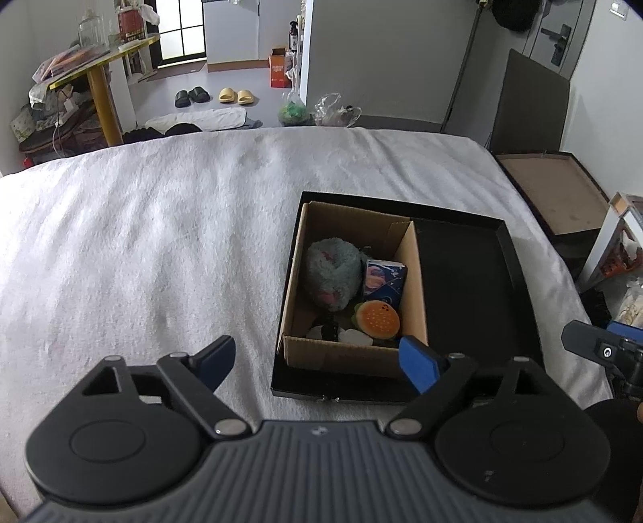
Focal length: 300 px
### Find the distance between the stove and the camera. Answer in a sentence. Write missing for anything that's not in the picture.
missing

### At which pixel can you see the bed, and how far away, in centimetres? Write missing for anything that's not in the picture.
[161, 250], 43.8 cm

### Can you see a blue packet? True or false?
True

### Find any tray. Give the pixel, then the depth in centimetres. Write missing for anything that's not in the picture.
[518, 281], 42.5 cm

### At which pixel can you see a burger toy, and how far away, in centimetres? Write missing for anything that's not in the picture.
[377, 319], 34.0 cm

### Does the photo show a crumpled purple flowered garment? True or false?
False

